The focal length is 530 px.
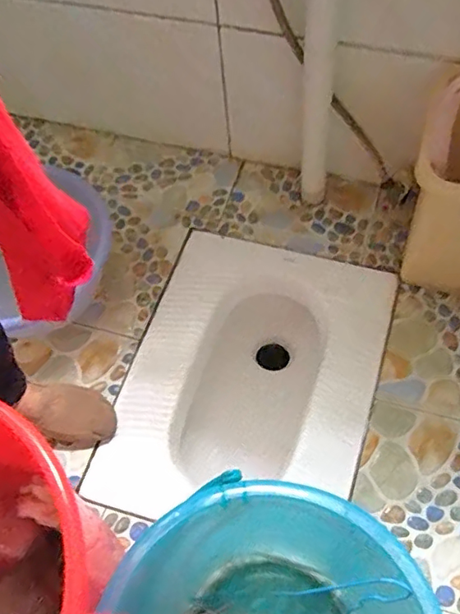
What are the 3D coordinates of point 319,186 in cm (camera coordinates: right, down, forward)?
(18.2, -23.3, 109.0)

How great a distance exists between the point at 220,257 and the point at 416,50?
470 millimetres

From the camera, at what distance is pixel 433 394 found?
86.9 centimetres

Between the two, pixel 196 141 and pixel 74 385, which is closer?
pixel 74 385

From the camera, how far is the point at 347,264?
102.0 centimetres

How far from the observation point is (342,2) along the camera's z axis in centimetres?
85.1

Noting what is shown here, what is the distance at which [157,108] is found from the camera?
45.12 inches

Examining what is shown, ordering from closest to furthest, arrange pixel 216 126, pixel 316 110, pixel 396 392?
pixel 396 392, pixel 316 110, pixel 216 126

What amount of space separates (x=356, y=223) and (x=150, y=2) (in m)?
0.526

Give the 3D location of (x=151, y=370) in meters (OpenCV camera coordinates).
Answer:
(-0.140, 0.118, 0.943)

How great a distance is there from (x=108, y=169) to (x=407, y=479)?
87.4cm

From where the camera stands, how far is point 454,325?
92.7cm

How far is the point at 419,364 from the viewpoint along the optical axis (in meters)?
0.893

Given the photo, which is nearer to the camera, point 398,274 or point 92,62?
point 398,274

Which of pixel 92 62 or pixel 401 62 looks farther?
pixel 92 62

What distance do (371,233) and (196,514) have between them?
2.292ft

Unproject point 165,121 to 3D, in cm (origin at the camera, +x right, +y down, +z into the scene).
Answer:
(-13.1, -37.2, 115.7)

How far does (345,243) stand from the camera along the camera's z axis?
3.457ft

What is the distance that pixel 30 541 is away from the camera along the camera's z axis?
626 millimetres

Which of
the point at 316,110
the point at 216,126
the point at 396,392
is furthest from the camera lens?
the point at 216,126

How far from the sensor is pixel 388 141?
96.8 centimetres

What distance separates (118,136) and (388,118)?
586mm

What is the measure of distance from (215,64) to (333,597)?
0.919 metres
